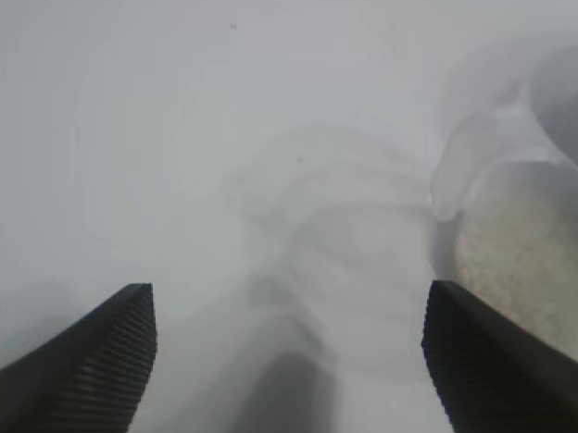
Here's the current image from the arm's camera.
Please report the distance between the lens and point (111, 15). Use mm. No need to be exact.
About 293 mm.
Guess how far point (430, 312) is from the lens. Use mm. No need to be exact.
About 119 mm.
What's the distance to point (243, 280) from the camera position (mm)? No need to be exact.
About 183 mm.
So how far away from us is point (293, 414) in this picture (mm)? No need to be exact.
About 154 mm.
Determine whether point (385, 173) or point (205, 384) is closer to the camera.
Point (205, 384).
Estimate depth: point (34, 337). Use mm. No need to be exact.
About 166 mm.
